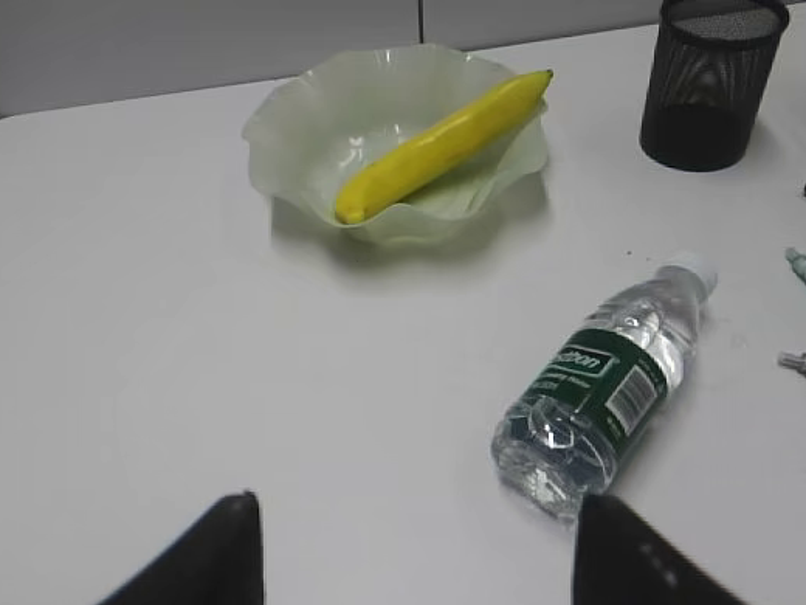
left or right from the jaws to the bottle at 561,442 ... right
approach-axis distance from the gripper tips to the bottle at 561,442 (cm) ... 19
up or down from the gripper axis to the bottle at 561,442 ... down
